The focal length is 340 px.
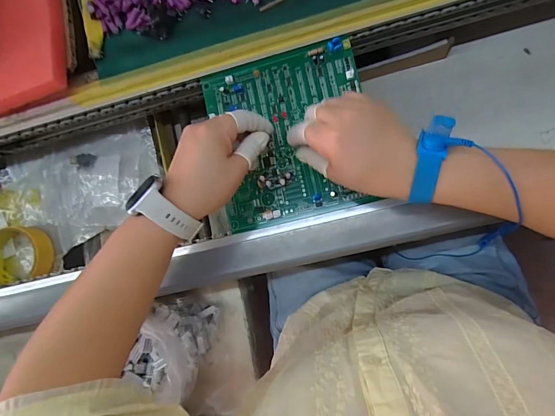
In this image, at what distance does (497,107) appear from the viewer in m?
0.435

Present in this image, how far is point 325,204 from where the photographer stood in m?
0.371

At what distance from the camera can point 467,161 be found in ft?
0.844

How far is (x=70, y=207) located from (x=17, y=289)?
0.138m

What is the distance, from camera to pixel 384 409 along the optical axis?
225 mm

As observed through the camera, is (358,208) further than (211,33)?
No

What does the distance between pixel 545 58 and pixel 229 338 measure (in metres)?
0.634

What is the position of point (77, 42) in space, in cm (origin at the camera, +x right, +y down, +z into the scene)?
(-24.1, -20.1, 44.0)

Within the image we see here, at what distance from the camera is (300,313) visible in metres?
0.497

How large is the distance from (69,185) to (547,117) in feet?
2.213

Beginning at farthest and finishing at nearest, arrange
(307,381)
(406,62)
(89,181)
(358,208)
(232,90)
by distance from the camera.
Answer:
(89,181) → (406,62) → (232,90) → (358,208) → (307,381)

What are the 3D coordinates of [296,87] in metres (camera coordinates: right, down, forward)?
(0.023, -0.138, 0.389)

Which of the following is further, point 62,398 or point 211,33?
point 211,33

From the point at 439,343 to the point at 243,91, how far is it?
327 mm

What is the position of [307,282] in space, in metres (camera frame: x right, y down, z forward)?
(0.048, 0.114, 0.522)

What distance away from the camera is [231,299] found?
61.6cm

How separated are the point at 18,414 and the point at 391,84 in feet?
1.668

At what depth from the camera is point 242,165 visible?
0.313m

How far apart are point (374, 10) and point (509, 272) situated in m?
0.384

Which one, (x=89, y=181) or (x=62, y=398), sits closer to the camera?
(x=62, y=398)

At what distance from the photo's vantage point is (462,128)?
17.44 inches

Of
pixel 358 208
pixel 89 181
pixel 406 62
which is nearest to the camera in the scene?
pixel 358 208

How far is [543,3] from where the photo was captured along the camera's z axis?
370 millimetres
